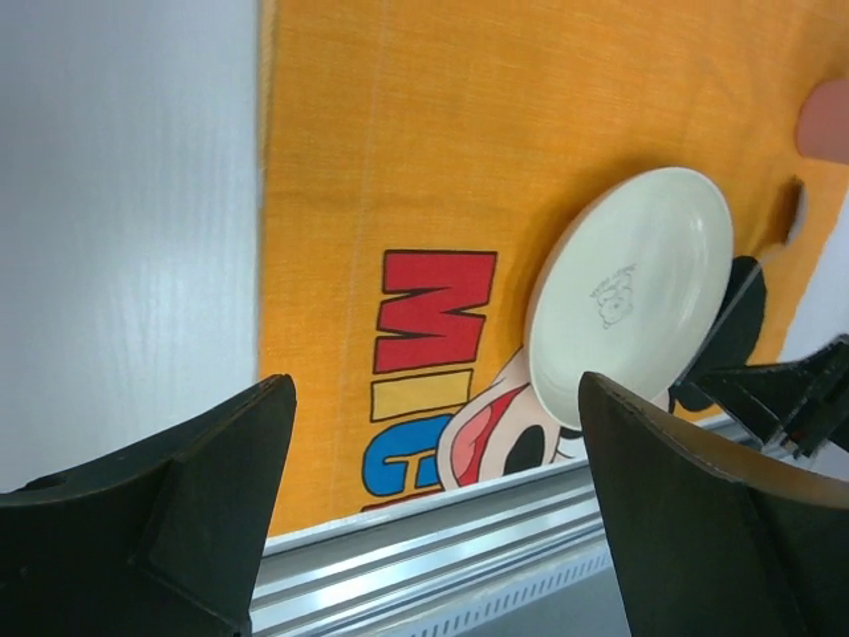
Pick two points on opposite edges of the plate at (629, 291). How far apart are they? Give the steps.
Real size ≈ 19.4 cm
Edge pixels: (558, 419), (696, 173)
Apparent size = sqrt((696 - 558)^2 + (419 - 173)^2) = 282 px
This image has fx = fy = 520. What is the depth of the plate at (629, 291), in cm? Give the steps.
Distance = focal length * real size / apparent size = 520 * 19.4 / 282 = 35.8 cm
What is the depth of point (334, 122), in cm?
23.8
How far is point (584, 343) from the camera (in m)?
0.387
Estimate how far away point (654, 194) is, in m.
0.349
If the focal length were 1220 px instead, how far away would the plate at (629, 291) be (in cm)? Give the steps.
Distance = focal length * real size / apparent size = 1220 * 19.4 / 282 = 83.9 cm
